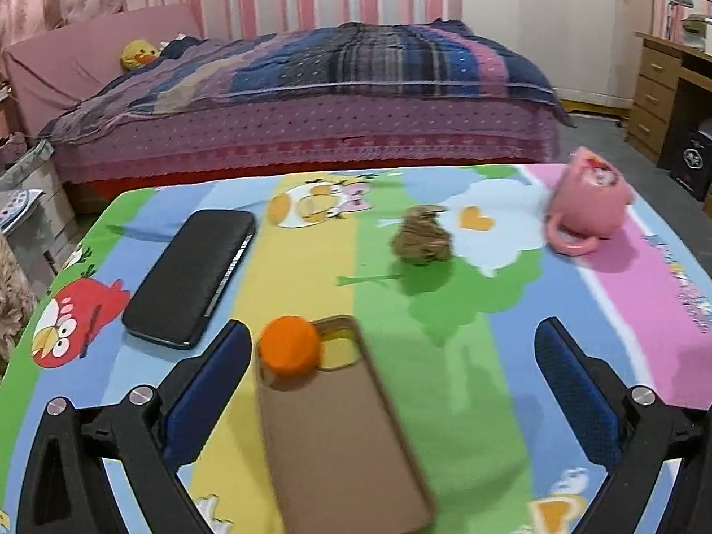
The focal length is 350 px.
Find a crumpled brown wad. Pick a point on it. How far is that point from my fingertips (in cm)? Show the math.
Where the fingertips would meet: at (389, 317), depth ~ 13.1 cm
Crumpled brown wad: at (423, 238), depth ~ 26.5 cm
Ahead = object depth - fingertip depth = 26.5 - 13.1 = 13.4 cm
Right of the fingertips ~ 2.6 cm
Down from the fingertips ~ -2.5 cm
Total distance = sqrt(ahead**2 + right**2 + down**2) = sqrt(13.4**2 + 2.6**2 + (-2.5)**2) = 13.9 cm
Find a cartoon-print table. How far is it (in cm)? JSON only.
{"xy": [645, 318], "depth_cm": 21.7}
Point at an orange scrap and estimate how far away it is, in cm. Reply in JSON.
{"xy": [288, 344], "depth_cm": 20.3}
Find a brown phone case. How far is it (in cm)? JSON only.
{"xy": [346, 443], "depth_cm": 16.5}
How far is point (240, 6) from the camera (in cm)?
237.4
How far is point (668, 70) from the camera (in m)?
1.330
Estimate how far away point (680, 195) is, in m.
1.332
